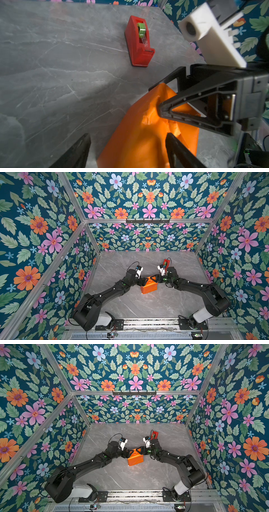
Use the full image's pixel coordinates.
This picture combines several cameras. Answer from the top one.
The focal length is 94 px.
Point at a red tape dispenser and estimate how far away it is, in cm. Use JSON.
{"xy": [138, 43], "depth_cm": 29.0}
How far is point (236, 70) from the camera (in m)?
0.104
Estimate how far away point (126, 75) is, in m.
0.290
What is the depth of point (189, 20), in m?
0.114
